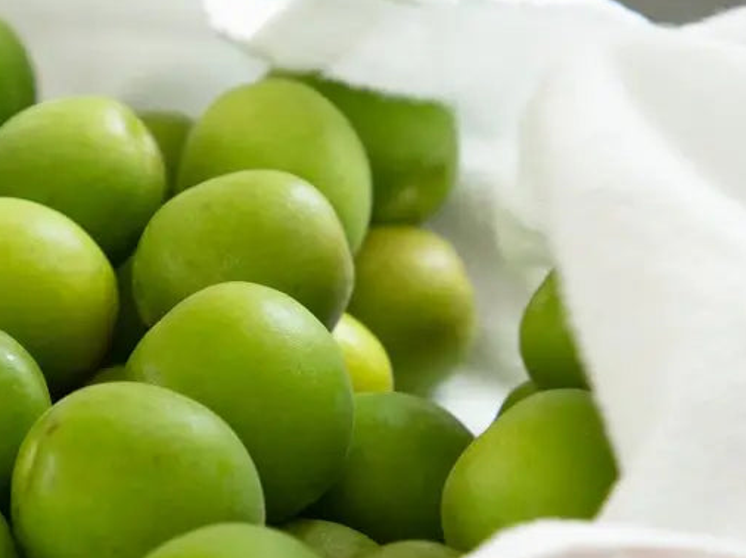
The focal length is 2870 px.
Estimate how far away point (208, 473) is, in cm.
39.7
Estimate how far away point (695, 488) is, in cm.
38.4
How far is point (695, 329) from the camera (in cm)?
39.4
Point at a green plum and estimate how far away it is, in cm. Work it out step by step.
Position in the image: (123, 485)
Edges: (19, 533), (233, 432)
Size in the image = sqrt((233 - 19)^2 + (533 - 432)^2) = 237 px
Physical size ≈ 3.3 cm
Depth = focal length * physical size / size in the image = 2870 * 3.3 / 237 = 40.0 cm
